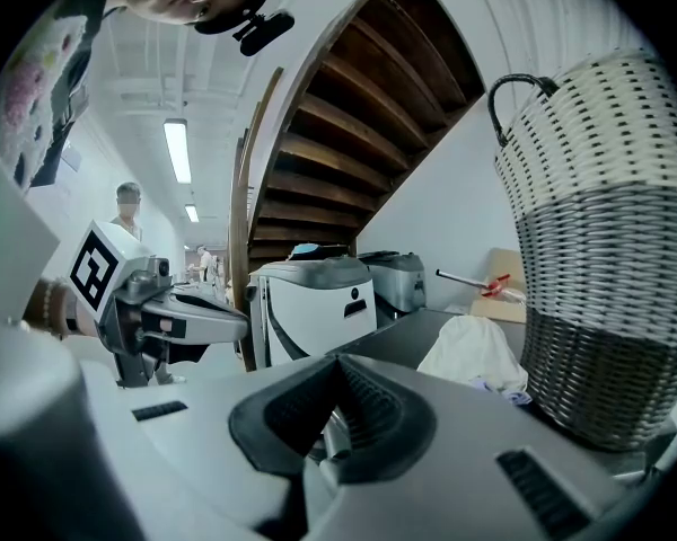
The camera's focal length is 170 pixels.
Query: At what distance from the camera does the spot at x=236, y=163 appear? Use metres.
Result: approximately 1.33 m
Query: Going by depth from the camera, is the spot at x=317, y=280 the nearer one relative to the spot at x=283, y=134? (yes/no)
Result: yes
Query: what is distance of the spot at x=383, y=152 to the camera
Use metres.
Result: approximately 1.20 m
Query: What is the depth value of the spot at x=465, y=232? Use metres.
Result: approximately 1.24 m
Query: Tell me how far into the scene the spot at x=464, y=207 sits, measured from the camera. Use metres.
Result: approximately 1.21 m
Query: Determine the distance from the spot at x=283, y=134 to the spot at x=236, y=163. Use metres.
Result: approximately 0.88 m
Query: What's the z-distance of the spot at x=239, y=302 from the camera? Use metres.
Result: approximately 1.39 m
